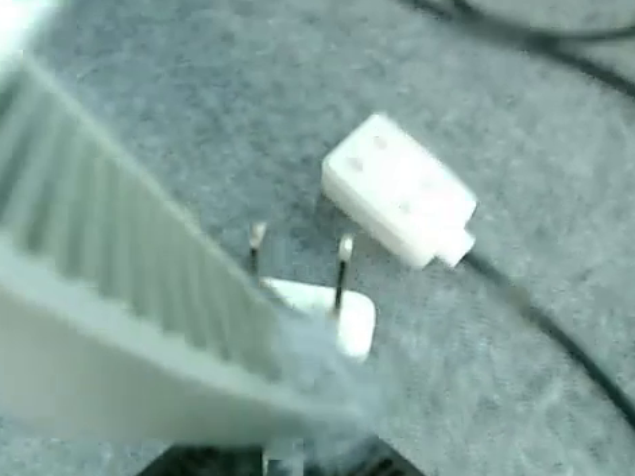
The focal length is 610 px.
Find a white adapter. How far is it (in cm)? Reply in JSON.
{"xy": [384, 180], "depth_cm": 19.9}
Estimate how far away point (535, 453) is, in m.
0.192
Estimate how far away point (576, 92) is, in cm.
23.7
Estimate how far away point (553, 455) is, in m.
0.192
